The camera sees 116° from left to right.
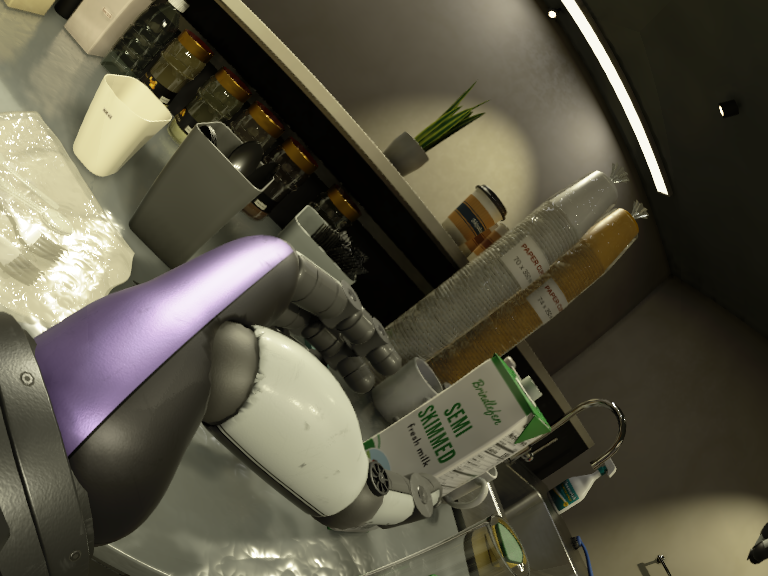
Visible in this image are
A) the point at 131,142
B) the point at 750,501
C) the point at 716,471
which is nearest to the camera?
the point at 131,142

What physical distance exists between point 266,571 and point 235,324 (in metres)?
0.224

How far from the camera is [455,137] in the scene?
1967mm

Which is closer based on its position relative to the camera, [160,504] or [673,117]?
[160,504]

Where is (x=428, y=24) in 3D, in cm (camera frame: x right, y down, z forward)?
(23.8, -141.1, 167.8)

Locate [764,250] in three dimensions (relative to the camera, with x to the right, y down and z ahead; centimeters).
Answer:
(202.9, -20.0, 127.9)

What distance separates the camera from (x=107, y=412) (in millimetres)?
69

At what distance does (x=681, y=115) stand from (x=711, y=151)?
0.239 metres

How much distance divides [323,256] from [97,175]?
0.293 m

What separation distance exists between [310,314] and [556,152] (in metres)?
2.246

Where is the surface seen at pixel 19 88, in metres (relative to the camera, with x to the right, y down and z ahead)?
(-0.446, -0.244, 0.260)

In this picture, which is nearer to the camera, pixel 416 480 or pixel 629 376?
pixel 416 480

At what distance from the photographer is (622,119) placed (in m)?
1.887

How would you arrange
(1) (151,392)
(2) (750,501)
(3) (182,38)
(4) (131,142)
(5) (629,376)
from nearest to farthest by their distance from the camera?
(1) (151,392)
(4) (131,142)
(3) (182,38)
(2) (750,501)
(5) (629,376)

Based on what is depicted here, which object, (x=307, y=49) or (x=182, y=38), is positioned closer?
(x=182, y=38)

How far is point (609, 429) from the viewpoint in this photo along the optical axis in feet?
6.977

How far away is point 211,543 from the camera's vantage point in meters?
0.205

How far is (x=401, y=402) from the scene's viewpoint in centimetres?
56.9

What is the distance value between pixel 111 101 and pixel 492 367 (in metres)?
0.457

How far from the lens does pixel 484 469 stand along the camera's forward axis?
0.311 m

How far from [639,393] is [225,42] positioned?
9.384 feet

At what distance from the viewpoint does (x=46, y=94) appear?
1.006ft

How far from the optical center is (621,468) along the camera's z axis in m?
1.870
